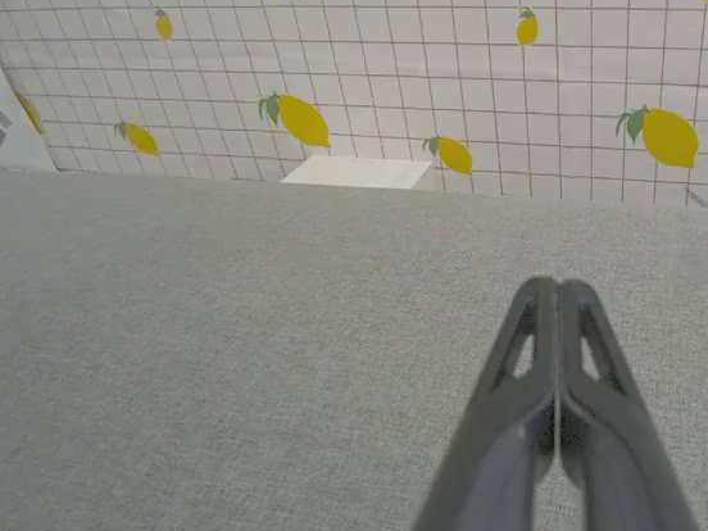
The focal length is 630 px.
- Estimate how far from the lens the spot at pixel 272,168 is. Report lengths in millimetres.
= 1173
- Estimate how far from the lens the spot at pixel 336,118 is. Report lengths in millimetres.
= 1058
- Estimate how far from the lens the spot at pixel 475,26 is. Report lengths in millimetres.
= 865
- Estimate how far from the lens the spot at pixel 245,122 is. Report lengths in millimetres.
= 1146
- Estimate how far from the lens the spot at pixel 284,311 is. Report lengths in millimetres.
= 366
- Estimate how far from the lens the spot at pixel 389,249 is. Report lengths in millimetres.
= 402
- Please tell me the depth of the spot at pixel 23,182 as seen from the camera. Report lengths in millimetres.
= 639
